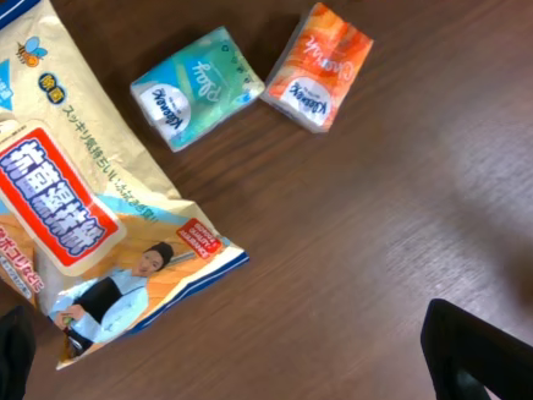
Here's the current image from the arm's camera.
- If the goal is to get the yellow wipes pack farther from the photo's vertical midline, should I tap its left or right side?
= right
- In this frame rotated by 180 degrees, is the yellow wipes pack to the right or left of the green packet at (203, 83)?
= right
